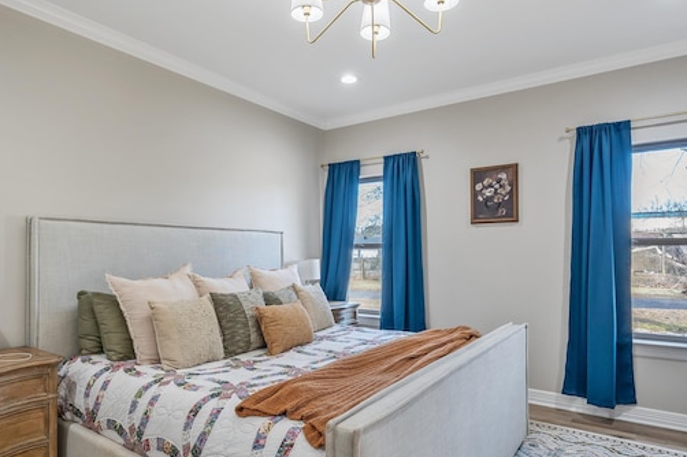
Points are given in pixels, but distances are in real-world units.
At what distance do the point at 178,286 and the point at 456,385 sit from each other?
1.76m

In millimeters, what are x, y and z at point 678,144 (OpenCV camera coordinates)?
(2456, -612, 3450)

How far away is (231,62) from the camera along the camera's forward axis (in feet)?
11.5

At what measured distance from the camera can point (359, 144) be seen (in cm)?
487

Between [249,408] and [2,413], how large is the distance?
127cm

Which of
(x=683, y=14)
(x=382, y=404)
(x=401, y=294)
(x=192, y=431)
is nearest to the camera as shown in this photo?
(x=382, y=404)

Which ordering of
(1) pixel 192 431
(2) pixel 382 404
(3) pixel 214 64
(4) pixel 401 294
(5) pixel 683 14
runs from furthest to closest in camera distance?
(4) pixel 401 294
(3) pixel 214 64
(5) pixel 683 14
(1) pixel 192 431
(2) pixel 382 404

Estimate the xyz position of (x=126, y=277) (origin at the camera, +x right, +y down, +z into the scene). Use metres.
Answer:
(-1.47, 0.33, 2.91)

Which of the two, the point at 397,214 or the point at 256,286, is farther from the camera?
the point at 397,214

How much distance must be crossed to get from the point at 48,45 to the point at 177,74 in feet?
3.06

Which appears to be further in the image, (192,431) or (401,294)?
(401,294)

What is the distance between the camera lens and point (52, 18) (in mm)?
2680

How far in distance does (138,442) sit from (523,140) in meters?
3.66

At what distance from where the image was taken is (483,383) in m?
2.17

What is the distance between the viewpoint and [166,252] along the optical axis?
319 centimetres

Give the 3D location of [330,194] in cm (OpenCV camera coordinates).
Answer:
(-15, -36, 492)

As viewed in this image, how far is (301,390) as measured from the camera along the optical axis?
174 centimetres

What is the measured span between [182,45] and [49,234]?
1613mm

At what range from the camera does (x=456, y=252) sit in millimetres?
4241

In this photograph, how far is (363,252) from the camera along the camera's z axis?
489 centimetres

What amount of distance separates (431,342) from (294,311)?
0.93 metres

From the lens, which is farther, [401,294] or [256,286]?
[401,294]

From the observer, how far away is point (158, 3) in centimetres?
266
